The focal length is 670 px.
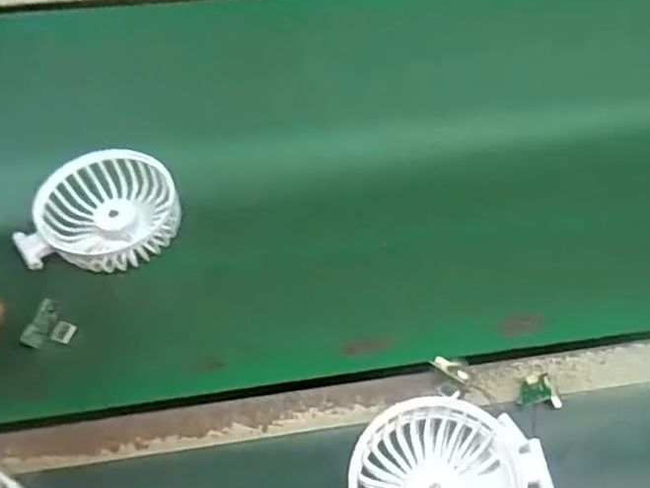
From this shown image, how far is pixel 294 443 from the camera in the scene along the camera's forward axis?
40.3 cm

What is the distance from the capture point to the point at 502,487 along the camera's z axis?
1.112 feet

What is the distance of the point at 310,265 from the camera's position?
615 millimetres

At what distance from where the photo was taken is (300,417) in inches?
16.17

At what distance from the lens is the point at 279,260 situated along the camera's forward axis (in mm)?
607

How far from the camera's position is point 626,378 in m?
0.39

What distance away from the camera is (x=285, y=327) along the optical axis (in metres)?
0.61

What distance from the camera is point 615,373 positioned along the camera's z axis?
39.6 centimetres

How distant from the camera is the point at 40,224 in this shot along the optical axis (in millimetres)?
495
